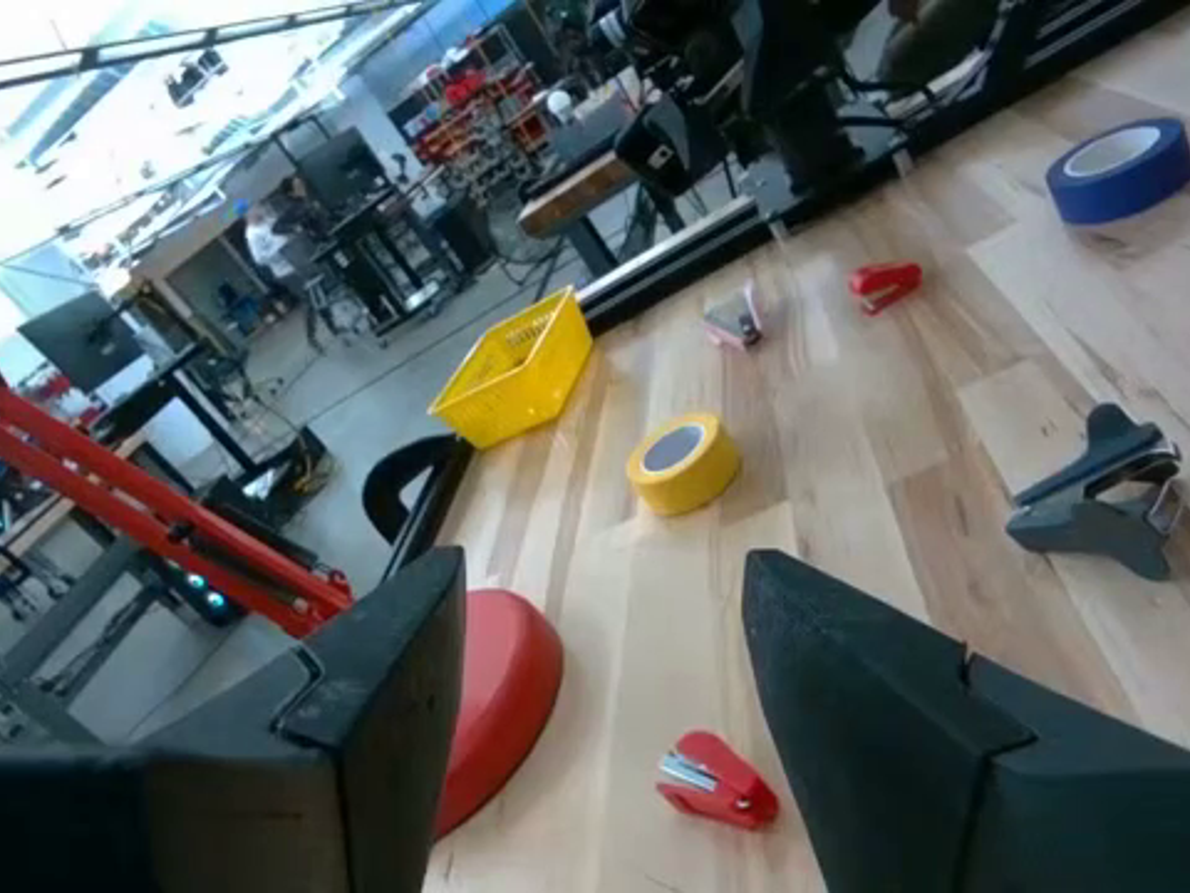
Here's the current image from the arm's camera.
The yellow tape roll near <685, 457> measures 2.2 inches across.
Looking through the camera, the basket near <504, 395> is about 26.4 inches away.
